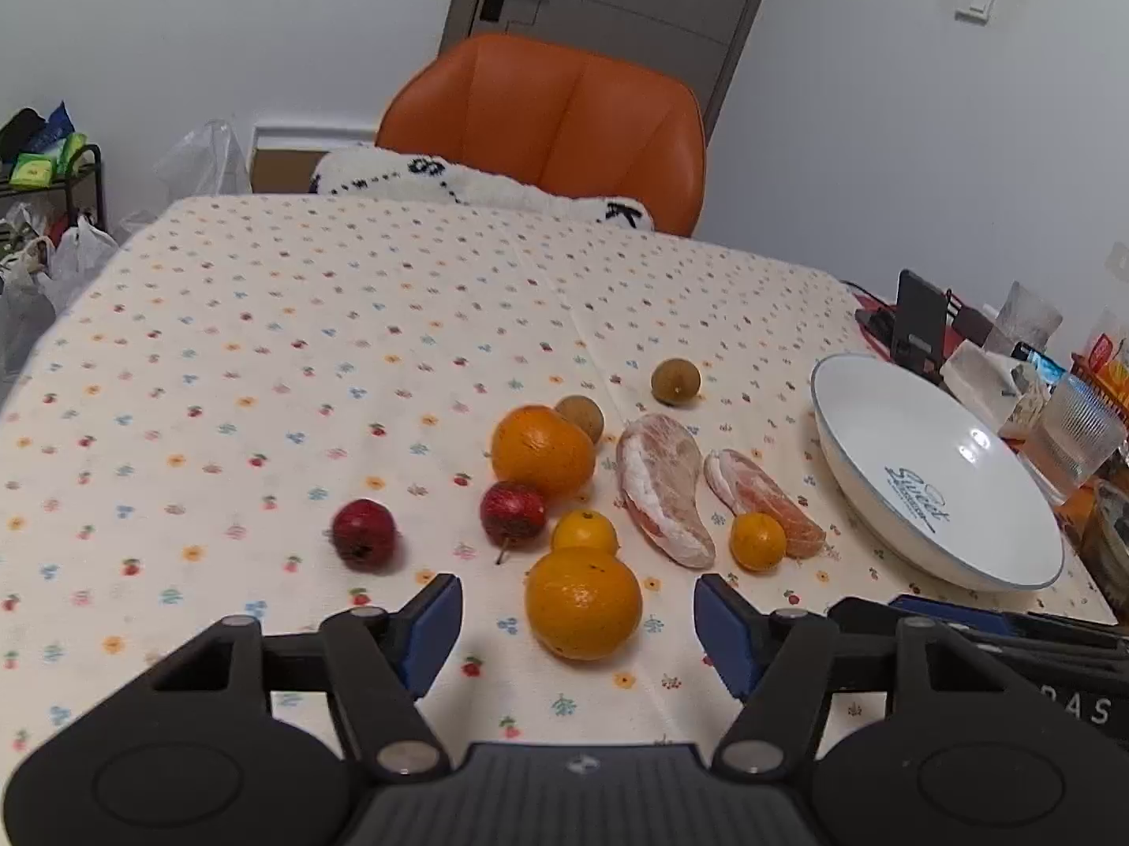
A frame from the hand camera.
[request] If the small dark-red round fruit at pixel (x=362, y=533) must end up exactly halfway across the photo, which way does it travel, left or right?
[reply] Right.
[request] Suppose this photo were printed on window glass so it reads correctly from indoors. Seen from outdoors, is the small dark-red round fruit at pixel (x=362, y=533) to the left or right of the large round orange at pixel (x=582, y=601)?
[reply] Right.
